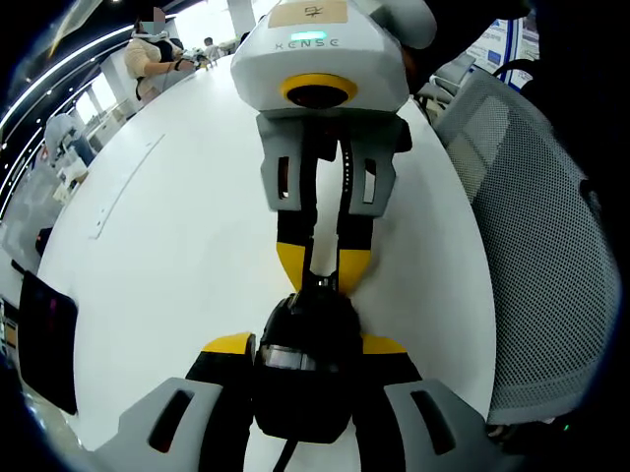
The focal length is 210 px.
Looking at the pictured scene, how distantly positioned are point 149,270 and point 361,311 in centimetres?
24.5

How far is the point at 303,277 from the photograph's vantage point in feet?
0.507

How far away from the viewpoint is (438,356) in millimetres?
134

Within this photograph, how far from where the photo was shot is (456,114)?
0.231 m

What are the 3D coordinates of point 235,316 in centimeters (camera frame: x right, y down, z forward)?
(-6.6, 7.0, 17.0)

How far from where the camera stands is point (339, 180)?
0.236 m

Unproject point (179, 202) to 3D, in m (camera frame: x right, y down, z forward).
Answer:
(-0.181, -0.050, 0.248)

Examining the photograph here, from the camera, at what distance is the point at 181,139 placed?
350mm

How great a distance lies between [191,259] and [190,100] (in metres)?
0.635

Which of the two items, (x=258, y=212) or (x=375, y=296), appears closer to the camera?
(x=375, y=296)

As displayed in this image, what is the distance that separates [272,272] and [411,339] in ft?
0.457

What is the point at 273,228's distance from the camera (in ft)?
0.693

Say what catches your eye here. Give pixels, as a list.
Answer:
- mesh chair (552, 255)

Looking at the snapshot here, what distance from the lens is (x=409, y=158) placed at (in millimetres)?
249

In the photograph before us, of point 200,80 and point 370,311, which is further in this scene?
point 200,80

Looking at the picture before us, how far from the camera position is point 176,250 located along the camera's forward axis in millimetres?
209

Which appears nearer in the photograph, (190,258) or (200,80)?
(190,258)

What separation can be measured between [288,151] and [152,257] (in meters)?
0.220
